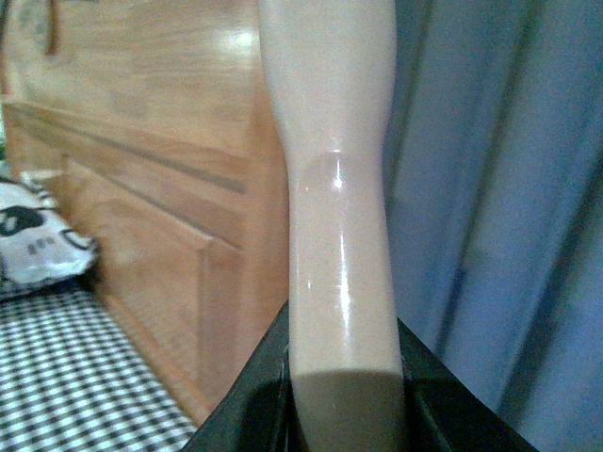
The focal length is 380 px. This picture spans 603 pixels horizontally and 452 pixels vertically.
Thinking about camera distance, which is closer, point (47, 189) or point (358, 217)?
point (358, 217)

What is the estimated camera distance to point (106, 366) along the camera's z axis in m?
0.561

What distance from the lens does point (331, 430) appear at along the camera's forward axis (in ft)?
0.219

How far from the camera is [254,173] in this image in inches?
13.93

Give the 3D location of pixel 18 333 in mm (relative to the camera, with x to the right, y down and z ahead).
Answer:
(-474, 174, 623)

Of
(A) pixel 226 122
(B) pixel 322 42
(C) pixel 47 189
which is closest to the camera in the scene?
(B) pixel 322 42

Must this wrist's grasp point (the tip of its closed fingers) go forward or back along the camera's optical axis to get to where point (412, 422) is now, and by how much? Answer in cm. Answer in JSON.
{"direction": "back", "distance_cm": 3.0}

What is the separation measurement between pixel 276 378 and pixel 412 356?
0.028m

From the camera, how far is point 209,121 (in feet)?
1.276

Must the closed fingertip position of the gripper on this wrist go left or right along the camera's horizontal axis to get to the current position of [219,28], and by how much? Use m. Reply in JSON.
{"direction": "left", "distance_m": 0.086}

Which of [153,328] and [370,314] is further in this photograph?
[153,328]

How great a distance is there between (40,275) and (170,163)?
14.57 inches

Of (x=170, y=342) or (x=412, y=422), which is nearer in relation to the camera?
(x=412, y=422)

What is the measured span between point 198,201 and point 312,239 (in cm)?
37.8

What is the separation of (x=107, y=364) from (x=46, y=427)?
122 millimetres

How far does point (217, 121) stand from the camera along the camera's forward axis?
14.94 inches

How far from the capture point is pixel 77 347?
60.1 cm

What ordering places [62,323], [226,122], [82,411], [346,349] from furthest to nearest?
[62,323] > [82,411] > [226,122] > [346,349]

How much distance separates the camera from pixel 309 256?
7.9cm

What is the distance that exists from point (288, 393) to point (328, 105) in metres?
0.065

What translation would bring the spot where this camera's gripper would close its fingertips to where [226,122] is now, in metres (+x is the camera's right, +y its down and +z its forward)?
(-0.081, -0.128, 0.268)

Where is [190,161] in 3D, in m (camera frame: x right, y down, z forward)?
(-0.127, -0.079, 0.431)

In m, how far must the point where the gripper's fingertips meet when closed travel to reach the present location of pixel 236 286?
0.326

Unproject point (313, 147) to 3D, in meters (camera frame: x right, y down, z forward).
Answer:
(0.003, -0.020, 0.089)

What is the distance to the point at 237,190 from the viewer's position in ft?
1.239

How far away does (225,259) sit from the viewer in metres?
0.420
